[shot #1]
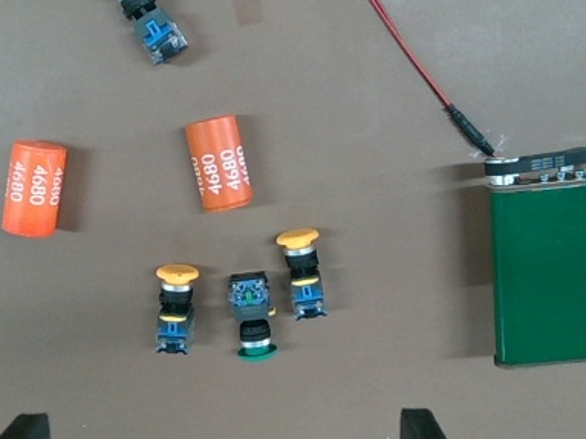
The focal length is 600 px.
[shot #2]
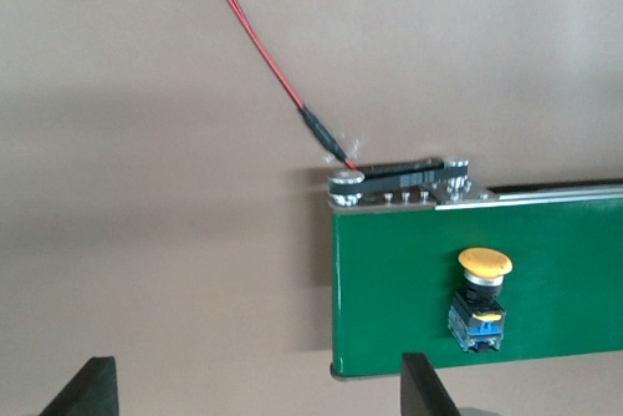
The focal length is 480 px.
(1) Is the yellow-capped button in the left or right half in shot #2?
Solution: right
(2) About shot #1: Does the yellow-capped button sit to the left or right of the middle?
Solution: left
